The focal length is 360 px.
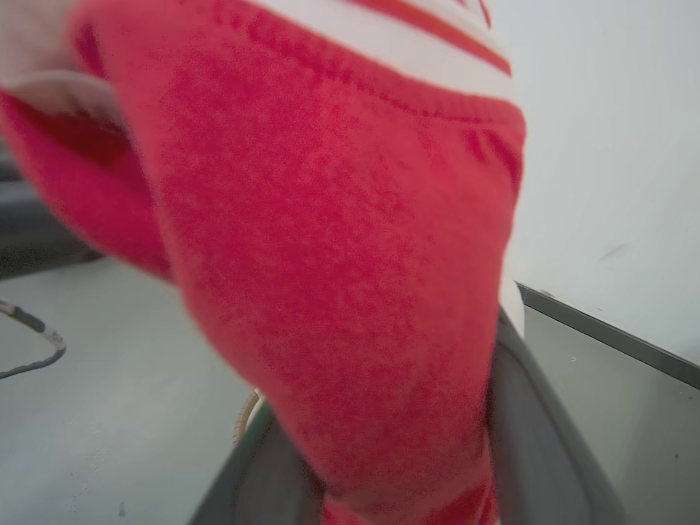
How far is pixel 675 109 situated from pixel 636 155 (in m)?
0.058

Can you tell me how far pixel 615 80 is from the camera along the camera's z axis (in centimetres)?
33.5

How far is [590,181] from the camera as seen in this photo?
1.334 ft

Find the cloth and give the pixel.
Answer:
(335, 240)

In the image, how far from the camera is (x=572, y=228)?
18.03 inches

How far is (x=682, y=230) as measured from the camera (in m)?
0.352

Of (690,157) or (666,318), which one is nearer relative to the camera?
(690,157)

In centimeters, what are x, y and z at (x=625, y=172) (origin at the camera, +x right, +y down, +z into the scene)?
(31.2, -10.3, 37.1)

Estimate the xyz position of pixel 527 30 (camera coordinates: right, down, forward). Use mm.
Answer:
(198, -260, 376)

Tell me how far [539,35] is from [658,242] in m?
0.275

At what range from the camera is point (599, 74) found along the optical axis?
343 mm

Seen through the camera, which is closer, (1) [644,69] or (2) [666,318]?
(1) [644,69]

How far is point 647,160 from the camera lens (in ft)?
1.139

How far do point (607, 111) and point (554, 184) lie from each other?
11.1cm

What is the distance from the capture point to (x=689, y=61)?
0.282 m

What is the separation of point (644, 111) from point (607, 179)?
8.4 cm

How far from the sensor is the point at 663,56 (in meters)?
0.295
